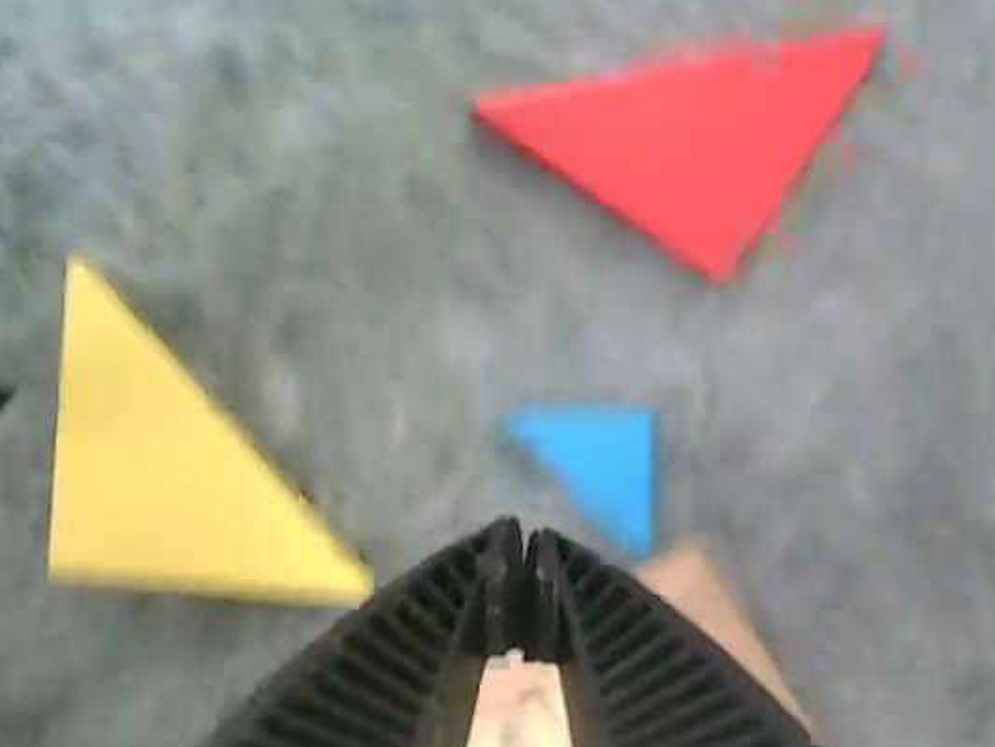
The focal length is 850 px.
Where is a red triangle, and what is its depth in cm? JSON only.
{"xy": [693, 125], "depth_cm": 21.0}
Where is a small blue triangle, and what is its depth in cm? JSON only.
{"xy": [599, 460], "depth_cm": 21.7}
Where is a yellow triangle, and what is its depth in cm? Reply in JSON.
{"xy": [157, 460], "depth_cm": 19.6}
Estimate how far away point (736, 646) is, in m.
0.223
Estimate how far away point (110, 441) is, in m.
0.194
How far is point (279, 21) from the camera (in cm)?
20.0
